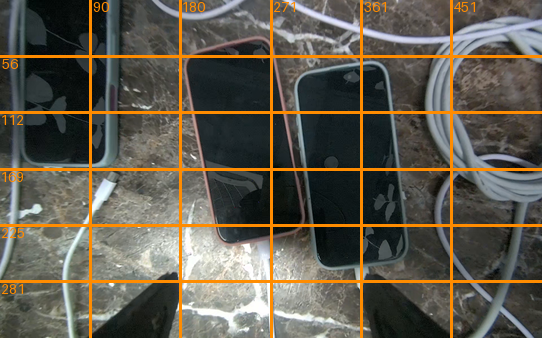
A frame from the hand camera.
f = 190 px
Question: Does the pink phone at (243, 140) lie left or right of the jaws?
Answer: Should be left.

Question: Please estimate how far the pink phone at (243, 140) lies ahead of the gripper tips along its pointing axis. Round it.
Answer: Around 8 centimetres forward.

